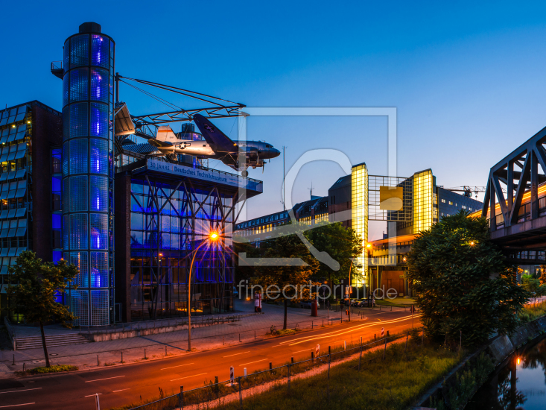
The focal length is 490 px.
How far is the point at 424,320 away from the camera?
32.9 metres

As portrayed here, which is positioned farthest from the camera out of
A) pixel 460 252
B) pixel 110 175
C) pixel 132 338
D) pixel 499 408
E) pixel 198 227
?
pixel 198 227

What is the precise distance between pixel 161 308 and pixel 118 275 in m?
5.30

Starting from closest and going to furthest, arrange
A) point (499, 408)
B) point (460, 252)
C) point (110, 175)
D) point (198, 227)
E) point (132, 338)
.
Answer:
point (499, 408)
point (460, 252)
point (132, 338)
point (110, 175)
point (198, 227)

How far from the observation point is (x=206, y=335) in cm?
3968

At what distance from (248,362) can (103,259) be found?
819 inches

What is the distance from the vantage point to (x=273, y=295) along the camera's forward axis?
63.8 meters

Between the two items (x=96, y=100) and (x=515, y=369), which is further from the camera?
(x=96, y=100)

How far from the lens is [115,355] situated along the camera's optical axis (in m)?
31.7

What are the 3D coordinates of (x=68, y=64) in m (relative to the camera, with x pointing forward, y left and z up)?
(44.53, 17.68, 12.26)

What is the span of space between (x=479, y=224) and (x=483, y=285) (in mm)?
7857

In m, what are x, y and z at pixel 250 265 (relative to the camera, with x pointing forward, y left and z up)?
(64.66, 2.82, -7.86)

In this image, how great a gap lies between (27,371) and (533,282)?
237ft

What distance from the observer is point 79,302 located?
140ft

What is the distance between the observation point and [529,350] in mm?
41583

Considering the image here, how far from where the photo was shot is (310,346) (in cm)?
3390

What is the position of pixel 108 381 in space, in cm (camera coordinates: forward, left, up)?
(2458, 792, -855)

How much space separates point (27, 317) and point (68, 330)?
14.4 meters

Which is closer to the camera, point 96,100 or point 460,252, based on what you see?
point 460,252

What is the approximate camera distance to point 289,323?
47173 millimetres

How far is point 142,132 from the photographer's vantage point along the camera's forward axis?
195ft

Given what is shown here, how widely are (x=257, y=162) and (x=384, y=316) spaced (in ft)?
77.2

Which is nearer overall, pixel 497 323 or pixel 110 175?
pixel 497 323
